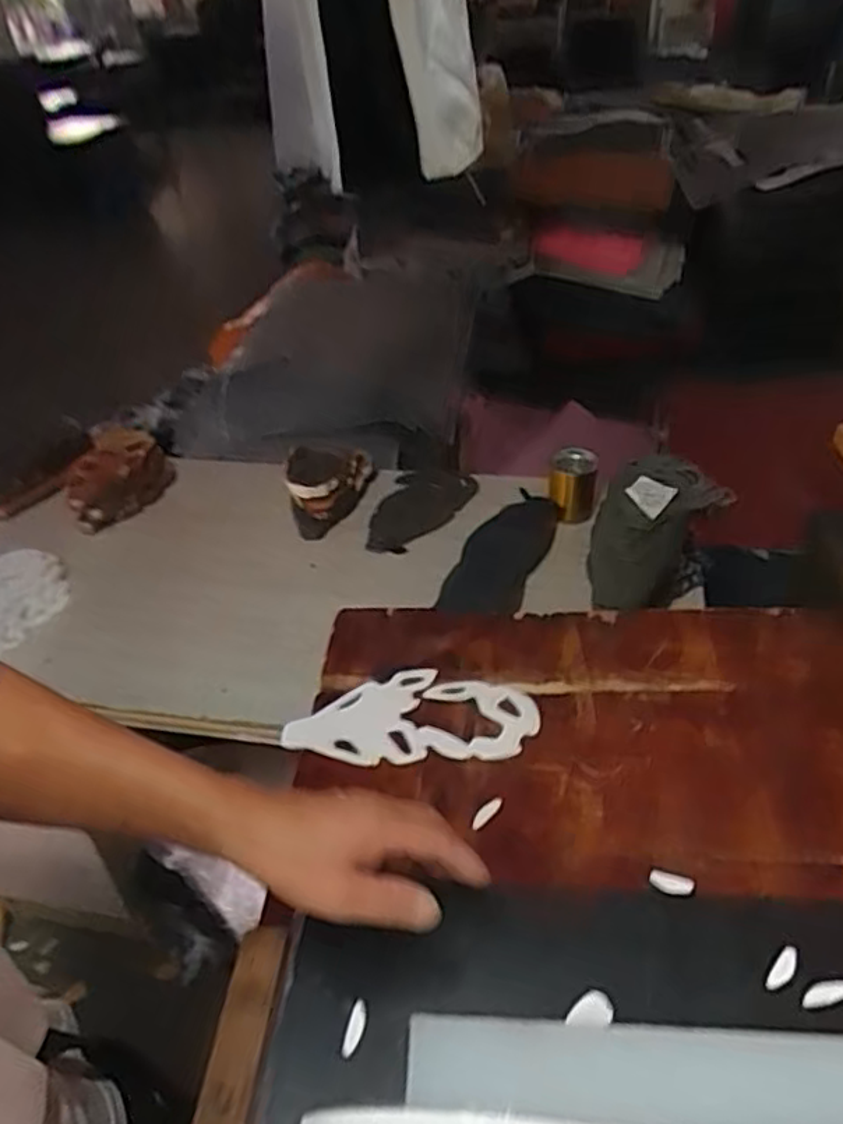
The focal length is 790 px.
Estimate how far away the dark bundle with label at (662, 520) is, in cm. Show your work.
Edges: (683, 459), (594, 612)
Physical size ≈ 22.5 cm
Apparent size = √((683 − 594)² + (612 − 459)²) = 177 px
Distance = focal length × physical size / apparent size = 790 × 22.5 / 177 = 100.4 cm
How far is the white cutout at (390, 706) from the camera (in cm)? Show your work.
Edges: (282, 731), (541, 717)
Physical size ≈ 24.1 cm
Apparent size = √((541 − 282)² + (731 − 717)²) = 259 px
Distance = focal length × physical size / apparent size = 790 × 24.1 / 259 = 73.5 cm
